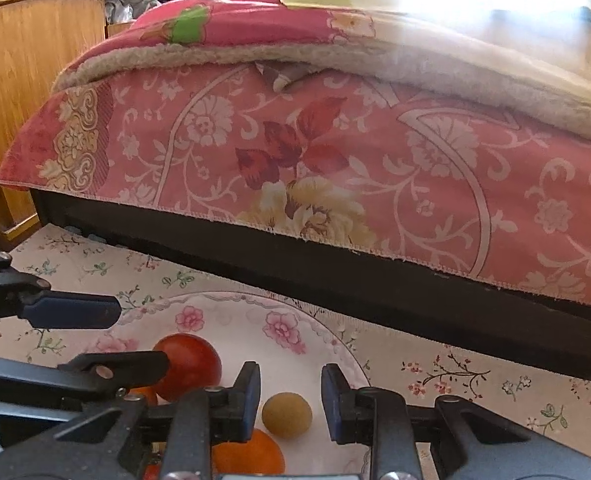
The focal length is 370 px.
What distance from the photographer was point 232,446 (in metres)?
0.149

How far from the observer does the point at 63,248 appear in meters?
0.335

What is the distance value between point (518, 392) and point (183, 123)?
1.015 feet

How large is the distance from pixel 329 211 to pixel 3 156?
0.725 meters

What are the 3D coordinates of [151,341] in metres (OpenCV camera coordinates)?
(-0.094, 0.064, 0.220)

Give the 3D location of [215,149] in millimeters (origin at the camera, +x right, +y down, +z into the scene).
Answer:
(-58, -68, 263)

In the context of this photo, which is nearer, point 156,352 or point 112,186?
point 156,352

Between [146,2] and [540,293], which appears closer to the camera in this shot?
[540,293]

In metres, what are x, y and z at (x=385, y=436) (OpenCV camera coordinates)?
(0.020, 0.041, 0.069)

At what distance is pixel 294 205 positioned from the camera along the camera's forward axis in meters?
0.250

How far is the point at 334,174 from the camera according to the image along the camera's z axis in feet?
0.772

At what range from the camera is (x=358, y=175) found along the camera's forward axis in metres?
0.229

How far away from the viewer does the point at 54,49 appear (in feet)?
1.972

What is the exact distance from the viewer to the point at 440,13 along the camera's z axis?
0.199m

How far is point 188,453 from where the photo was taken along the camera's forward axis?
0.058m

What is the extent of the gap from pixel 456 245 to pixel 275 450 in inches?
6.15

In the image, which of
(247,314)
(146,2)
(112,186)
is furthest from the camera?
(146,2)

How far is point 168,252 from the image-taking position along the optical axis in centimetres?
32.2

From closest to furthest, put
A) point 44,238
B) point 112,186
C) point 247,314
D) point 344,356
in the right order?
point 344,356 → point 247,314 → point 112,186 → point 44,238

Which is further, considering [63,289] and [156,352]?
[63,289]

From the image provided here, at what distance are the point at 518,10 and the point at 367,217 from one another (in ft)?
0.652

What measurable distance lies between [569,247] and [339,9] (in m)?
0.203

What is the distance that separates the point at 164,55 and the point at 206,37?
4.4 centimetres
